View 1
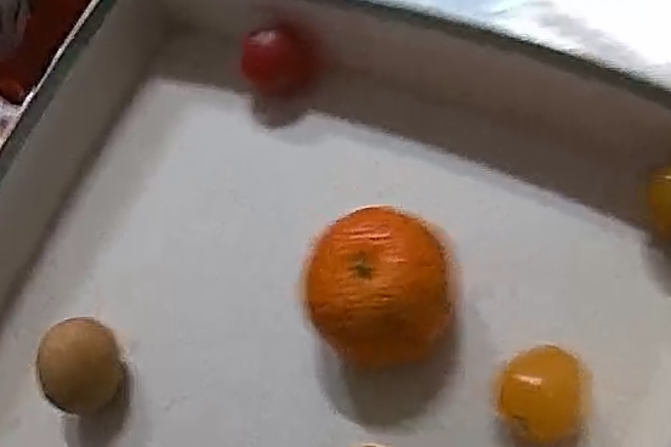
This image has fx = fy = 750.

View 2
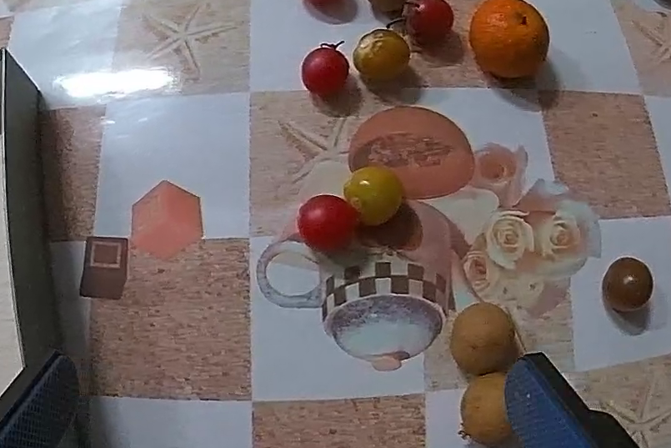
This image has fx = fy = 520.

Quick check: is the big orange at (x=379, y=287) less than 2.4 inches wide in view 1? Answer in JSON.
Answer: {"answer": true}
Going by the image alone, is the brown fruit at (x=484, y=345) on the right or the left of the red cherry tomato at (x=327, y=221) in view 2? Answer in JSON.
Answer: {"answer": "right"}
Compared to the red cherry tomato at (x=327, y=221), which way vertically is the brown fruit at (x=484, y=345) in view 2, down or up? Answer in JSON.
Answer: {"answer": "down"}
